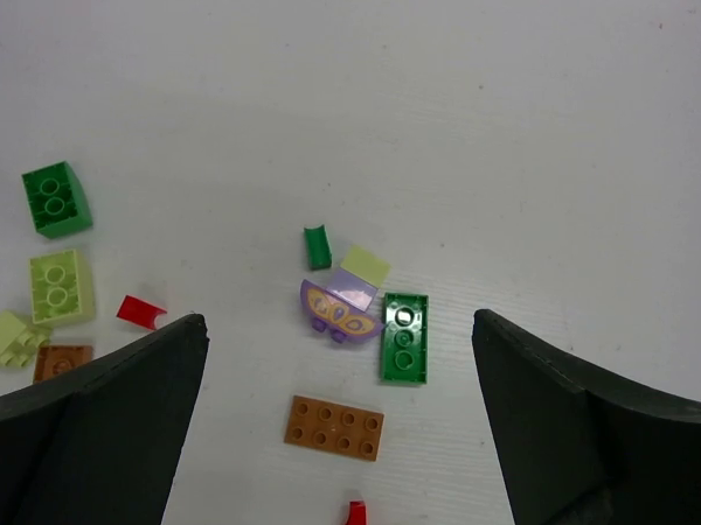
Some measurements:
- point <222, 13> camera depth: 409 mm.
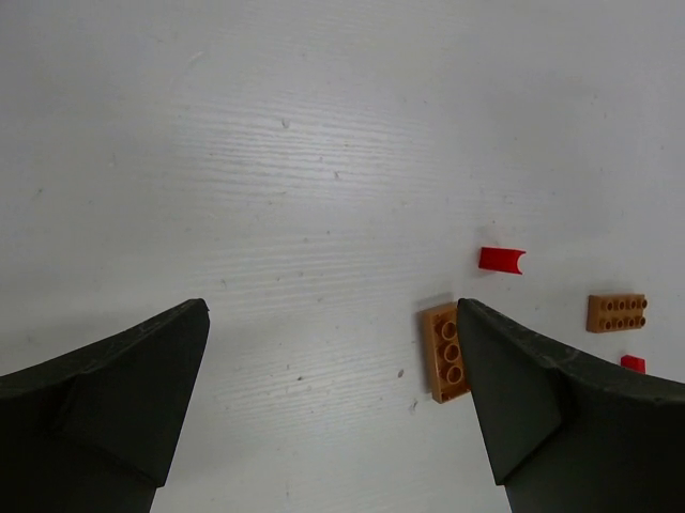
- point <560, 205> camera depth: 329 mm.
